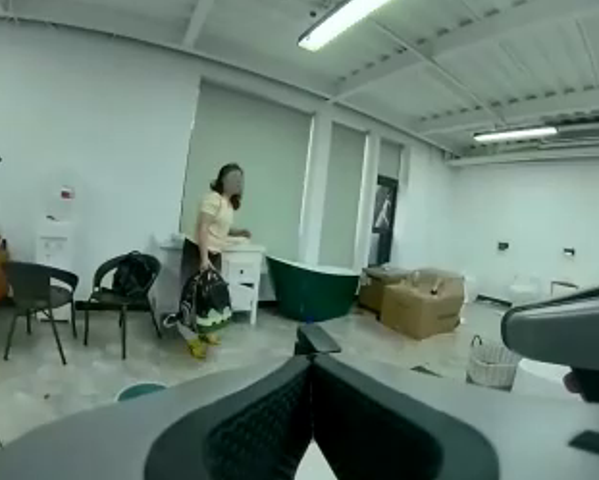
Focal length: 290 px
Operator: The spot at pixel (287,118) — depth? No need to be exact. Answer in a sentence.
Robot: The estimated depth of the spot at pixel (287,118) from the camera is 3.4 m.
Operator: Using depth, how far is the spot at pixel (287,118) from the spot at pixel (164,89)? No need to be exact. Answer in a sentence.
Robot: Between the spot at pixel (287,118) and the spot at pixel (164,89), the distance is 1.5 m.
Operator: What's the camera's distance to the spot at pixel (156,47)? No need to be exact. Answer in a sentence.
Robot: The spot at pixel (156,47) lies at roughly 2.4 m from the camera.
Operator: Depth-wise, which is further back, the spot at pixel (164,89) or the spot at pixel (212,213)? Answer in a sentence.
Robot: Checking the spot at pixel (164,89) against the spot at pixel (212,213), the farther from the camera turns out to be the spot at pixel (164,89).
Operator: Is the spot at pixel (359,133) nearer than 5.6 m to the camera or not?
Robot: yes
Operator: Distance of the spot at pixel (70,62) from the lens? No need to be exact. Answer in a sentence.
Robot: In camera coordinates, the spot at pixel (70,62) has a depth of 2.0 m.
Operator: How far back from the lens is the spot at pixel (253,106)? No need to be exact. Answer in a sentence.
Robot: Seen from the camera, the spot at pixel (253,106) lies at a depth of 3.2 m.
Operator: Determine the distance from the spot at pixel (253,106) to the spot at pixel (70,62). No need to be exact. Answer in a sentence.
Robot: The distance from the spot at pixel (253,106) to the spot at pixel (70,62) is 2.0 m.
